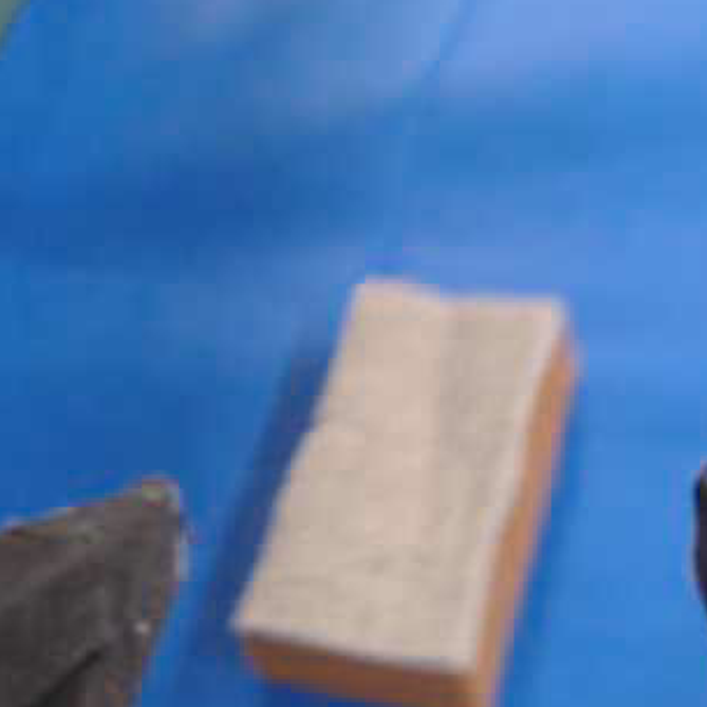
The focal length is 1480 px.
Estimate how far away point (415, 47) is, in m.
0.489
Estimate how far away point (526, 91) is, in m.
0.472
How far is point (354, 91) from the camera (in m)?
0.482
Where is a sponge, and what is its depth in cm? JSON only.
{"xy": [405, 494], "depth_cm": 35.5}
